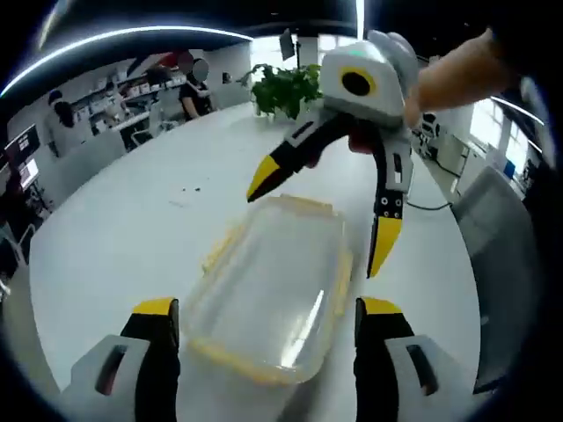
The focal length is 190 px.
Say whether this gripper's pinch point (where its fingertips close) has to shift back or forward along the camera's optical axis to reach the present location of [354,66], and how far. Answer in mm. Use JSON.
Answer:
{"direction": "back", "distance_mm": 24}

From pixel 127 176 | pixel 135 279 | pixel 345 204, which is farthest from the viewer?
pixel 127 176

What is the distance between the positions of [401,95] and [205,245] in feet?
0.961

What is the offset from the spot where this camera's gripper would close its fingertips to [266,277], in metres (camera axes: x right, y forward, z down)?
(-0.009, 0.095, 0.029)

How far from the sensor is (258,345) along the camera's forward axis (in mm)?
152

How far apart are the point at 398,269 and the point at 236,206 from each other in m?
0.284

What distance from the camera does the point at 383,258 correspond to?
0.125 metres

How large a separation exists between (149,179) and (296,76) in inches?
24.47

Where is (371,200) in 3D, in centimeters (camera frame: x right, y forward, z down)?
(19.2, 33.8, -2.6)

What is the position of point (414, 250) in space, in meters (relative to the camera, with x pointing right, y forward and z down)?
(0.227, 0.237, 0.061)

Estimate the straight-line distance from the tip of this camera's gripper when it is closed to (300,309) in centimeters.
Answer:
8.9

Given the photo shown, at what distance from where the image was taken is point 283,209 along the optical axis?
316mm

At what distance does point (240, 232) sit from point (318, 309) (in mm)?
157

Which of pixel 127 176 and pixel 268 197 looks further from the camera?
pixel 127 176

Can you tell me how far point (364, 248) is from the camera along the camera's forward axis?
248 mm

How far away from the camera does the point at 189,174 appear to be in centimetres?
42.4

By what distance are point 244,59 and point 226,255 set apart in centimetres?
552.0

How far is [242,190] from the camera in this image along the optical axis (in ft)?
1.191

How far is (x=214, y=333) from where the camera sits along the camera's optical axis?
16.0cm

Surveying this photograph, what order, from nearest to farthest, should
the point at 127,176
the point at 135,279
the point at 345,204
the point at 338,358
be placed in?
the point at 338,358 → the point at 135,279 → the point at 345,204 → the point at 127,176

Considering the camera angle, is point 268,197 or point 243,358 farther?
point 268,197

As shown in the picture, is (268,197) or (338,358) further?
(268,197)

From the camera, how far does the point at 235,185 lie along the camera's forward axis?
379 mm

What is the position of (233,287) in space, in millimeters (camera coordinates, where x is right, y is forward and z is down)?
(-50, 208, 90)

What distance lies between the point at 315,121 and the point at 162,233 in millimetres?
285

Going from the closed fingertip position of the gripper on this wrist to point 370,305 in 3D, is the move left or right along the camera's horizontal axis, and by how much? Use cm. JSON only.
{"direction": "right", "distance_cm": 5.5}

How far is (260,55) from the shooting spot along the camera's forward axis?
11.532 ft
